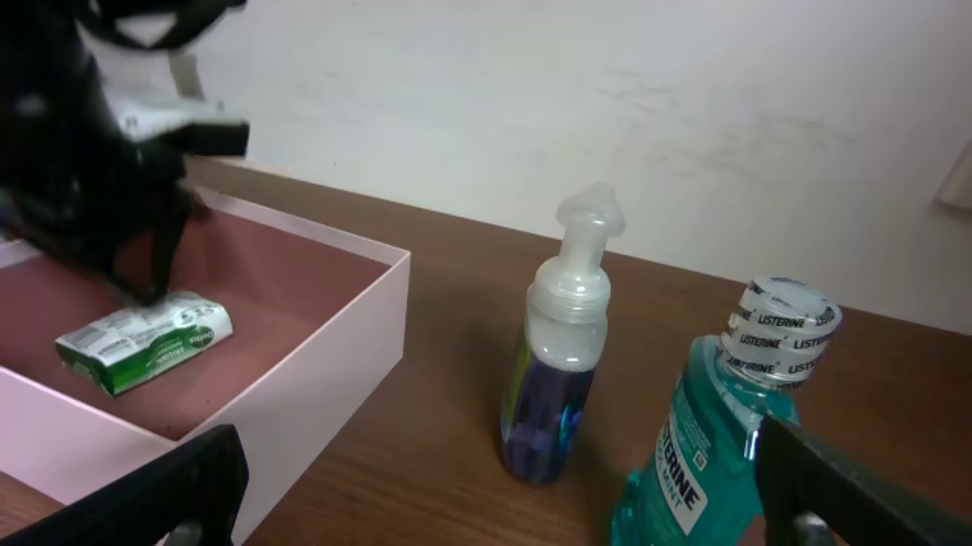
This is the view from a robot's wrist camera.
Forward distance along the gripper's pointing direction, fingertips to the spray bottle?
A: 0.072 metres
B: 0.137 metres
B

How far are the fingers' ends from the packet?
A: 0.304 metres
B: 0.172 metres
A

Tell me the sideways distance I'd have to cover to line up with the spray bottle.
A: left: 0.042 metres
B: right: 0.042 metres
B

